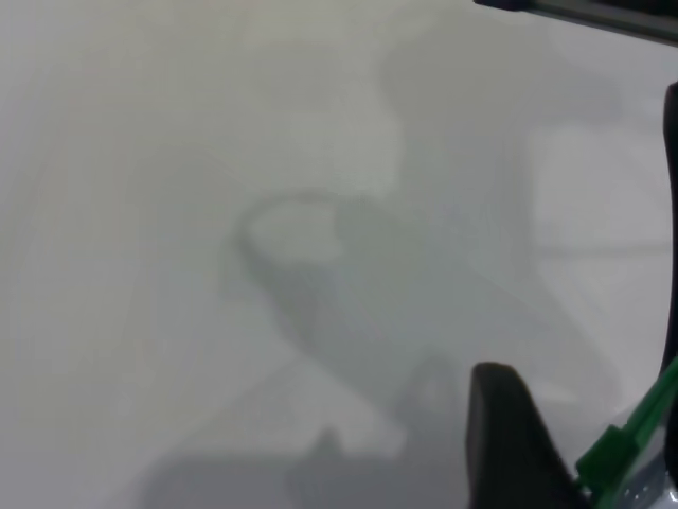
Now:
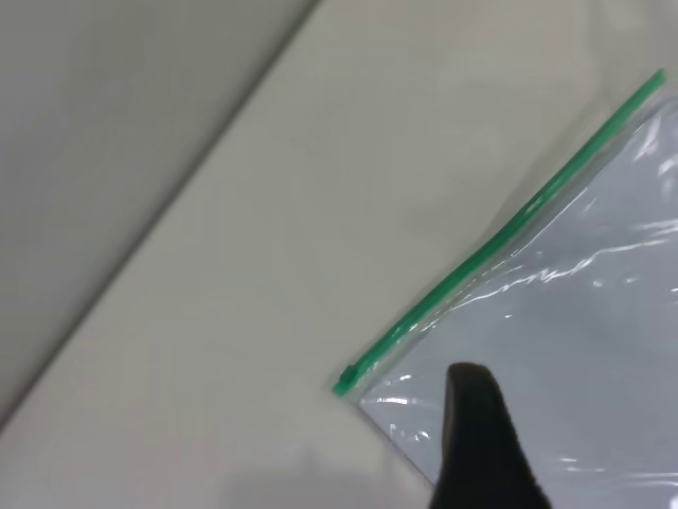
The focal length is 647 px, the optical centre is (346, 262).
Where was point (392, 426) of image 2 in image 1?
out of view
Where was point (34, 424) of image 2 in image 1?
out of view
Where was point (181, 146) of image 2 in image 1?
out of view
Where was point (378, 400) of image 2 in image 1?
out of view
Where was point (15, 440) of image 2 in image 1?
out of view
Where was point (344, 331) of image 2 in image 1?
out of view
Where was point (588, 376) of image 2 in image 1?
out of view
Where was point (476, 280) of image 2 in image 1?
out of view
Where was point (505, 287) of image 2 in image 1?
out of view
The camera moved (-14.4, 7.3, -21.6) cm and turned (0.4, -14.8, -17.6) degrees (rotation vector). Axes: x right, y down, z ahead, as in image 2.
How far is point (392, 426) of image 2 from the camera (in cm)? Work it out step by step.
Match in image 1: out of view, so can't triangulate
Estimated depth ≈ 43.0 cm
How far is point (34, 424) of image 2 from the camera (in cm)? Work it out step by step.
Match in image 1: out of view, so can't triangulate
Estimated depth ≈ 43.6 cm
